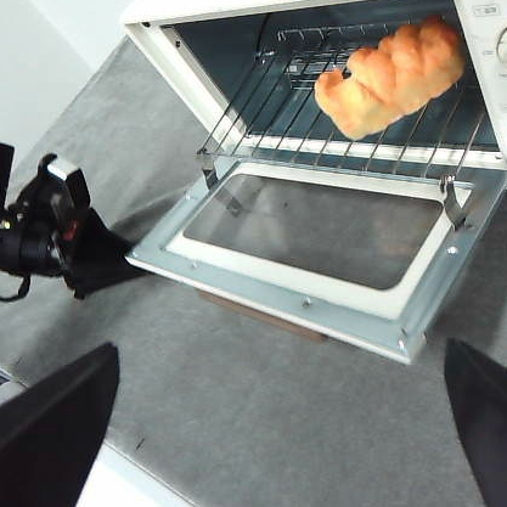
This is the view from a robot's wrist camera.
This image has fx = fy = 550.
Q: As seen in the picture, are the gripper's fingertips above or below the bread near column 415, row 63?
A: In the picture, the gripper's fingertips are below the bread near column 415, row 63.
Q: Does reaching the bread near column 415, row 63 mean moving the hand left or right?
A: Right, no doubt.
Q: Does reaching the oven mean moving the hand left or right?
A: Right, no doubt.
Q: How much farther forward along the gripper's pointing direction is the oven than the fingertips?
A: That'd be 35.1 cm.
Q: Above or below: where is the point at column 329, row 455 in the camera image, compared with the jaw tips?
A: The point at column 329, row 455 appears below the jaw tips in the camera image.
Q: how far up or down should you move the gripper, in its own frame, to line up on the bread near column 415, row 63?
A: Jog 4.2 cm up.
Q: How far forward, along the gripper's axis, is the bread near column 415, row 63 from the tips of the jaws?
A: 26.8 cm along the approach axis.
